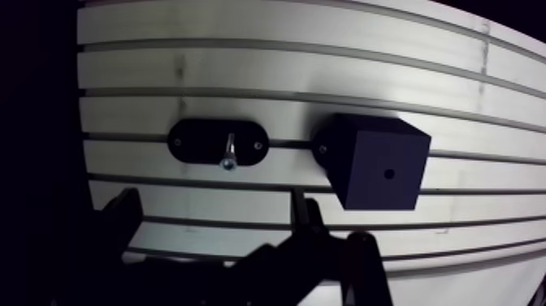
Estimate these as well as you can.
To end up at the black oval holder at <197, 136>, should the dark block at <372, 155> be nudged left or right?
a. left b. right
a
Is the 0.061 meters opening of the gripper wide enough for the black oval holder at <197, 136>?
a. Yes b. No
a
